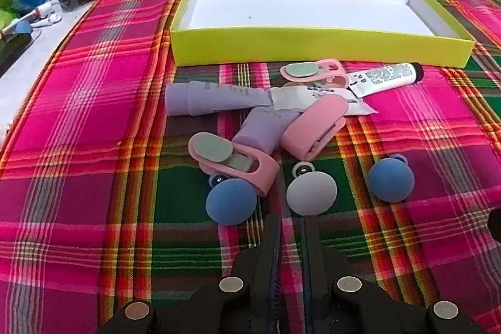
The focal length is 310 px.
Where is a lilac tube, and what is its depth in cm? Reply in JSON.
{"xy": [261, 131], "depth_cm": 17.3}
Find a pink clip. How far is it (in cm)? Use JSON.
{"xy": [305, 138], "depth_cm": 17.4}
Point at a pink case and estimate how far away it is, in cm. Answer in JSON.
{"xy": [261, 178], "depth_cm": 15.8}
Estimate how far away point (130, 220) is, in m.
0.153
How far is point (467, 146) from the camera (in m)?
0.207
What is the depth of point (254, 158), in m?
0.163
